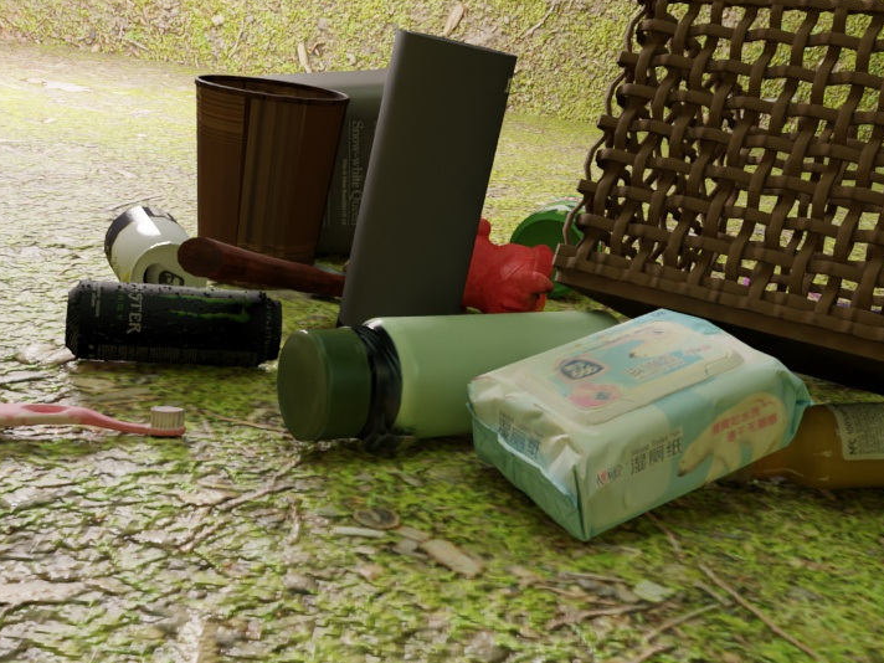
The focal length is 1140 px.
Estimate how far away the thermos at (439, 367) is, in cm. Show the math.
Edges: (290, 335), (614, 324)
Real size parallel to the image plane ≈ 20.4 cm
Apparent size = √((614 − 290)² + (335 − 324)²) = 324 px
Depth = focal length × real size ÷ apparent size = 1140 × 20.4 ÷ 324 = 71.8 cm
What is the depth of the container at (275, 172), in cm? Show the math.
Edges: (239, 75), (223, 280)
Real size parallel to the image plane ≈ 18.1 cm
Apparent size = √((239 − 223)² + (280 − 75)²) = 206 px
Depth = focal length × real size ÷ apparent size = 1140 × 18.1 ÷ 206 = 100.2 cm
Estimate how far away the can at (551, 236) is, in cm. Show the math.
Edges: (551, 201), (551, 299)
Real size parallel to the image plane ≈ 9.8 cm
Apparent size = 299 − 201 = 98 px
Depth = focal length × real size ÷ apparent size = 1140 × 9.8 ÷ 98 = 114.0 cm
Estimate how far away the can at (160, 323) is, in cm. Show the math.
Edges: (65, 319), (281, 328)
Real size parallel to the image plane ≈ 14.5 cm
Apparent size = √((281 − 65)² + (328 − 319)²) = 216 px
Depth = focal length × real size ÷ apparent size = 1140 × 14.5 ÷ 216 = 76.5 cm
